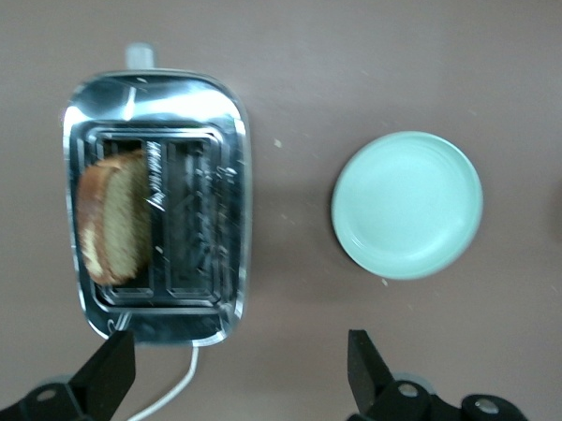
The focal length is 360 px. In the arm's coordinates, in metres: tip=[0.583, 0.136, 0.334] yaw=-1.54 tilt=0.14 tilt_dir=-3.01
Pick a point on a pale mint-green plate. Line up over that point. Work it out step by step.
Pale mint-green plate: at (406, 208)
Going straight down, the gripper lands at: (251, 229)
Error right in the image ≈ 0.209 m
Error up in the image ≈ -0.027 m (as if seen from straight overhead; perspective puts the point's pixel above the landing spot)
Image right, in the arm's axes = (cos(yaw), sin(yaw)) = (cos(-1.54), sin(-1.54)) = (0.031, -1.000)
Image up, in the arm's axes = (-sin(yaw), cos(yaw)) = (1.000, 0.031)
Move = error right * image right + error up * image up = 0.209 * (0.031, -1.000) + (-0.027) * (1.000, 0.031) = (-0.021, -0.210) m
New position = tip + move = (0.583, 0.136) + (-0.021, -0.210) = (0.562, -0.074) m
Distance to move = sqrt((-0.021)^2 + (-0.210)^2) = 0.211 m
Lined up already (within 0.02 m)? 0.211 >= 0.02, so no
